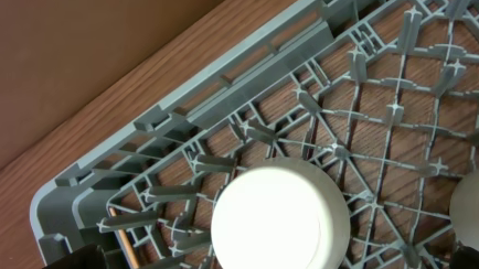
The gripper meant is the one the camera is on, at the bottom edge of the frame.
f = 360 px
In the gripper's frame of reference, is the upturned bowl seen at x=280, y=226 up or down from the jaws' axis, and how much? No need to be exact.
down by 4 in
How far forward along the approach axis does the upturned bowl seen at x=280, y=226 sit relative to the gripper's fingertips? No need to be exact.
6 in
